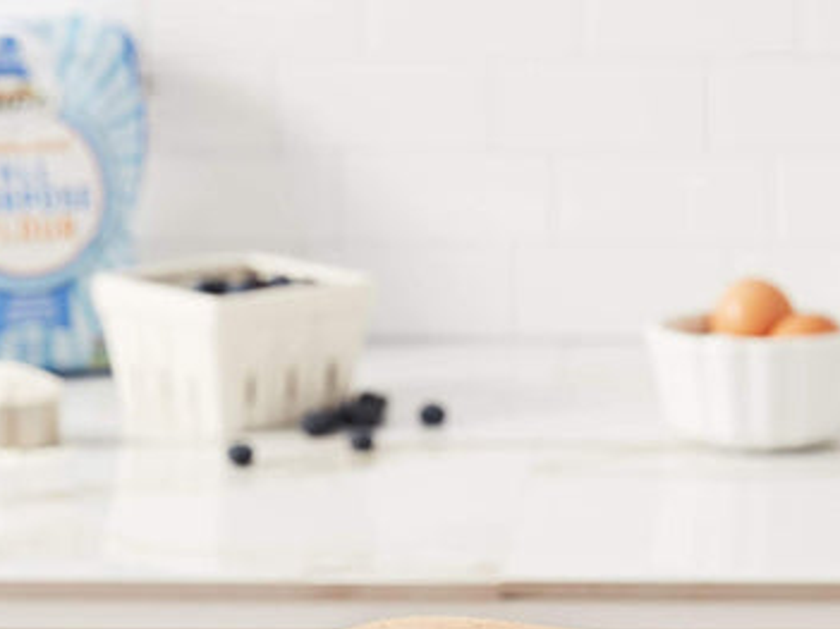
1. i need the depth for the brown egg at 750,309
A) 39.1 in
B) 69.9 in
B)
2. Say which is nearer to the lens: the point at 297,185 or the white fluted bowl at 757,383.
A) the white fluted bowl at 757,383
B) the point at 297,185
A)
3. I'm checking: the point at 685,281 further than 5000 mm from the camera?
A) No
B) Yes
A)
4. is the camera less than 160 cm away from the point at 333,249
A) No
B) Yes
A)
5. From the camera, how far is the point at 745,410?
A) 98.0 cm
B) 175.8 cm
B)
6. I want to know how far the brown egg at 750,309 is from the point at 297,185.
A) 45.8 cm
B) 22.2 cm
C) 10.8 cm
A)
